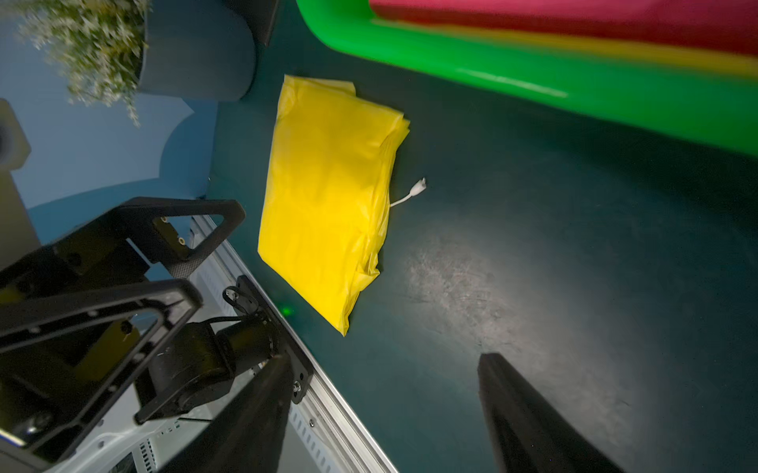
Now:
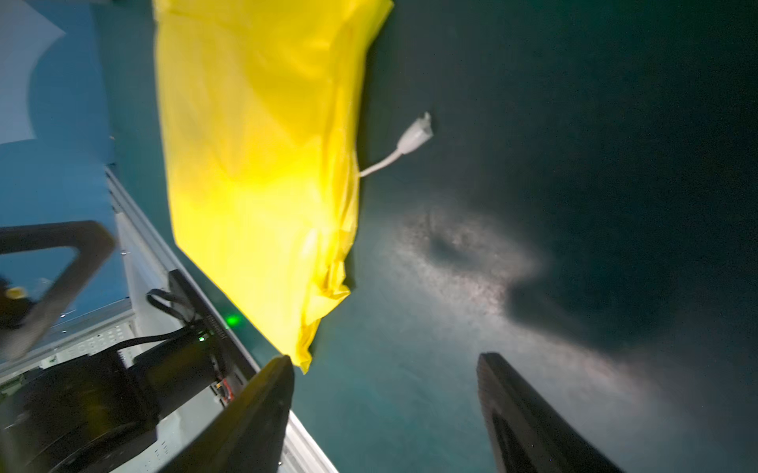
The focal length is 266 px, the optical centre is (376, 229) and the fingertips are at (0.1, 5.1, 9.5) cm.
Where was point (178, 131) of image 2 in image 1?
[280, 179]
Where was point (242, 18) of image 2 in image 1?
[334, 126]
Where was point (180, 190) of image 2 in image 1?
[272, 213]
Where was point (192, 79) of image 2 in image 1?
[297, 152]
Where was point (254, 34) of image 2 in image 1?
[339, 135]
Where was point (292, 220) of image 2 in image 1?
[350, 231]
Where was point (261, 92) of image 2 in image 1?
[341, 162]
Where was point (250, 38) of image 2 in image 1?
[337, 137]
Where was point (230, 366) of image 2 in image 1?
[282, 345]
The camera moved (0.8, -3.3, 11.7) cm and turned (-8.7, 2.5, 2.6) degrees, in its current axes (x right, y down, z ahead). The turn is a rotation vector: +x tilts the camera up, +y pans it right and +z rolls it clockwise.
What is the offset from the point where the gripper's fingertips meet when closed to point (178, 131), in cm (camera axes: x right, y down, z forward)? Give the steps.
In image 1: (280, 179)
Lens distortion: small
Corrected for the turn = (280, 179) rotated by (8.7, -2.5, -2.6) degrees = (259, 139)
Parallax in x = 259 − 178 = 81 px
Pixels from centre = 259 − 376 = -117 px
Depth = (focal length × move right − pixels from centre × move ahead) ÷ parallax = (266 × 0.8 − (-117) × 11.7) ÷ 81 = (212.8 − (-1368.9)) ÷ 81 = 1581.7 ÷ 81 = 19.5 cm
Right of the camera ≈ -14.6 cm
Down from the camera ≈ -6.8 cm
From the fingertips = (right, down, depth) − fingertips = (-14.6, -6.8, 19.5) − (0.1, 5.1, 9.5) = (-14.7, -11.9, 10.0) cm
Between the fingers? no
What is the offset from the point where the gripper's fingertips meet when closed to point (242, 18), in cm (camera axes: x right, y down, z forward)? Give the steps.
In image 1: (334, 126)
Lens distortion: small
Corrected for the turn = (334, 126) rotated by (8.7, -2.5, -2.6) degrees = (312, 78)
Parallax in x = 312 − 242 = 70 px
Pixels from centre = 312 − 376 = -64 px
Depth = (focal length × move right − pixels from centre × move ahead) ÷ parallax = (266 × 0.8 − (-64) × 11.7) ÷ 70 = (212.8 − (-748.8)) ÷ 70 = 961.6 ÷ 70 = 13.7 cm
Right of the camera ≈ -6.9 cm
Down from the camera ≈ -10.2 cm
From the fingertips = (right, down, depth) − fingertips = (-6.9, -10.2, 13.7) − (0.1, 5.1, 9.5) = (-7.0, -15.3, 4.2) cm
Between the fingers? no
